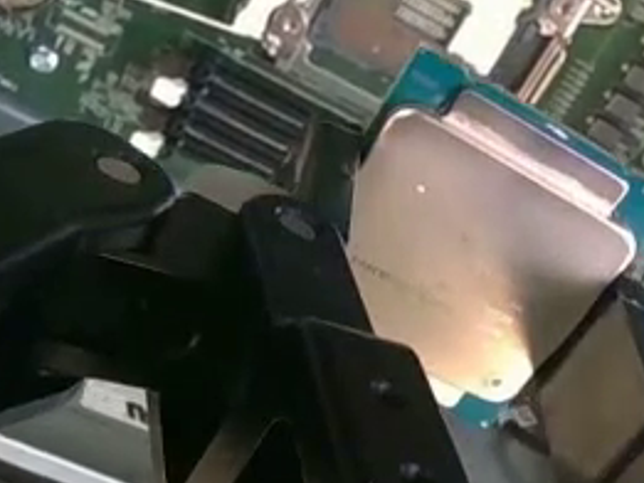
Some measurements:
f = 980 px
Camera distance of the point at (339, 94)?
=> 12.5in.
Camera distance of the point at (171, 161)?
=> 13.0in.
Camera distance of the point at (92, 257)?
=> 4.0in.
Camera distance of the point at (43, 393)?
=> 4.3in.
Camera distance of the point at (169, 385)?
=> 4.4in.
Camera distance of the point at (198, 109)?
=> 12.7in.
